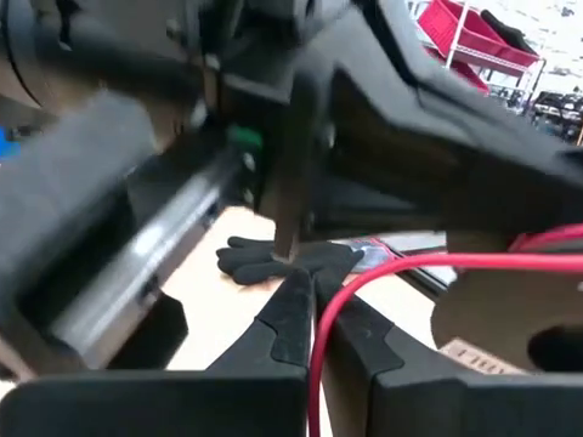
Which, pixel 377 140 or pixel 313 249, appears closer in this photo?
pixel 377 140

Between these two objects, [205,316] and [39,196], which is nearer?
[39,196]

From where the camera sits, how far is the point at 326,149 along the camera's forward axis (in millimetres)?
92

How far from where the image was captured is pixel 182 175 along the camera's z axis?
0.079m

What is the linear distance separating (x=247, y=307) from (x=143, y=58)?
302mm

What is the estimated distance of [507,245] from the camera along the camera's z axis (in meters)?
0.104

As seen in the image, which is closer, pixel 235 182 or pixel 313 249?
pixel 235 182

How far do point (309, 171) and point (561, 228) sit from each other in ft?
0.205

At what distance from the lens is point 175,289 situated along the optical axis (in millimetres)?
373

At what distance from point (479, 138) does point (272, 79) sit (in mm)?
49

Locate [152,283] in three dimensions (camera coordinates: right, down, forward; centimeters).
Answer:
(-2.4, 1.1, 6.7)

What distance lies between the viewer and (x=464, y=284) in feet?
0.314

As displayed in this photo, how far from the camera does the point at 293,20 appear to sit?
0.091 meters

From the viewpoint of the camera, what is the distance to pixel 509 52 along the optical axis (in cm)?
298.2

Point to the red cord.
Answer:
[318,348]

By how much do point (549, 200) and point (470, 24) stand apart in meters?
3.277

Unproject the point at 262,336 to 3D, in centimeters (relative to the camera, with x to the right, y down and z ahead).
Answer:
(-0.5, 2.0, 6.7)

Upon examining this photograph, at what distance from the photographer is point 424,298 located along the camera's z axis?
0.459 m
